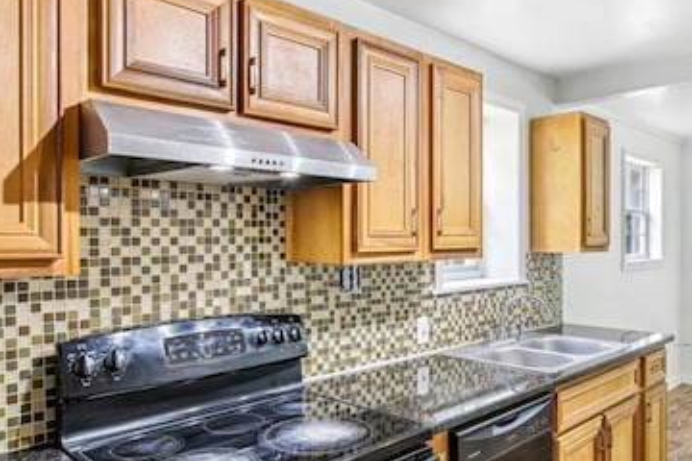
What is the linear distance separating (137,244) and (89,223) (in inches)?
6.0

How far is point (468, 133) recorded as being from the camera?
2.55 meters

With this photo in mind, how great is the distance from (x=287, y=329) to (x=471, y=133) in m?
1.17

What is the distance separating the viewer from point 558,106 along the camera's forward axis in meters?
3.81

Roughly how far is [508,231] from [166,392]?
2195 millimetres

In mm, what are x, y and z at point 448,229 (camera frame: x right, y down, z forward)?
(435, -3, 2449)

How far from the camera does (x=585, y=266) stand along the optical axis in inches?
162

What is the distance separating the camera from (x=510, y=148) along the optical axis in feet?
11.2

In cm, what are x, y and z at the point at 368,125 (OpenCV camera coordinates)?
(8, -38, 213)

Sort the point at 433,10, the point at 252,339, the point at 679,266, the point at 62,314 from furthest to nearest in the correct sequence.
the point at 679,266
the point at 433,10
the point at 252,339
the point at 62,314

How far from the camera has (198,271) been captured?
6.60ft

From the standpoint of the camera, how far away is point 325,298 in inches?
93.6

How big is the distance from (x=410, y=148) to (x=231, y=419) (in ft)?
3.81

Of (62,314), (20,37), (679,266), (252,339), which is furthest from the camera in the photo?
(679,266)

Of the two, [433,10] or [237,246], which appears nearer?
[237,246]

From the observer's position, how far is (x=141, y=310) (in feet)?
6.16

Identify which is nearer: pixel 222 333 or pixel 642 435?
pixel 222 333

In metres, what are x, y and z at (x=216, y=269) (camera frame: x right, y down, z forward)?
(-0.43, 0.13, 2.06)

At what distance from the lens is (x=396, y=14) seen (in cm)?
276

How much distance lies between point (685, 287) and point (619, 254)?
1644 millimetres

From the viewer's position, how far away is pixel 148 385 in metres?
1.79

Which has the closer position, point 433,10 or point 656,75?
point 433,10

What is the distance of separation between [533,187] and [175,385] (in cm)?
238
